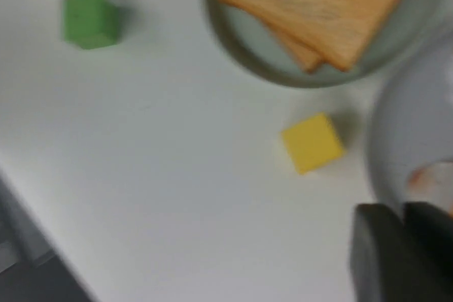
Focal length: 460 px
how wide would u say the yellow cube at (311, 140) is Close to 3.5 cm.
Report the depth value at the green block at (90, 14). 37.6 cm.
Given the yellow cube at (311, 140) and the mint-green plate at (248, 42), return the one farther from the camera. The mint-green plate is the farther one.
